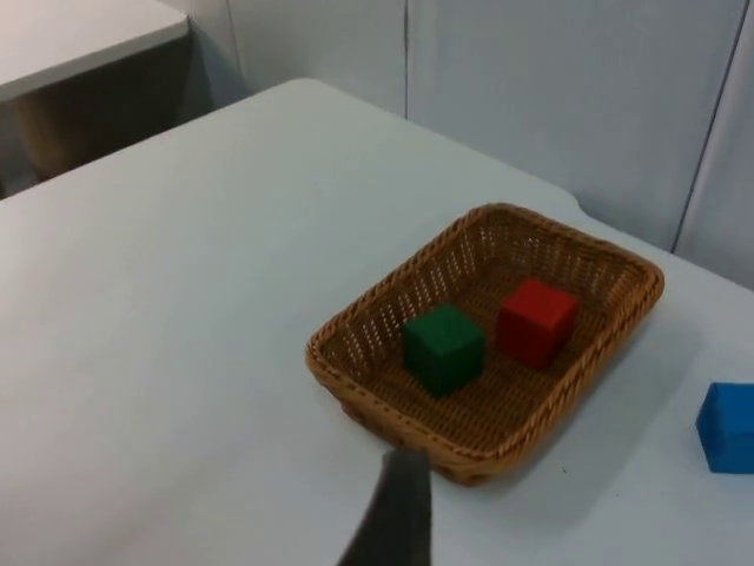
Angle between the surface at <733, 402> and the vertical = 90°
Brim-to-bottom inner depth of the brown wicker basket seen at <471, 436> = 5.6 centimetres
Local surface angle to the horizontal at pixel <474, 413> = 0°
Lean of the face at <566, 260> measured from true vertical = 17°
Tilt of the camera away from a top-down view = 50°
